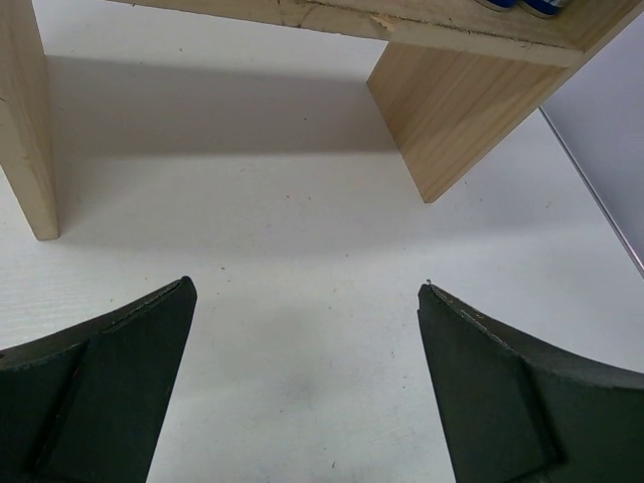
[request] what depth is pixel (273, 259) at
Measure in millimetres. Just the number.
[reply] 360
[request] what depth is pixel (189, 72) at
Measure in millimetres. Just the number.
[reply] 426
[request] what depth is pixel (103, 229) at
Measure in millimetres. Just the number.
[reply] 315
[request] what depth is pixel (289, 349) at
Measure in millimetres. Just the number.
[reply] 326
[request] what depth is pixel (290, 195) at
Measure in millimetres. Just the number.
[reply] 400
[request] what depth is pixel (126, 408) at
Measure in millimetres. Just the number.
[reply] 99
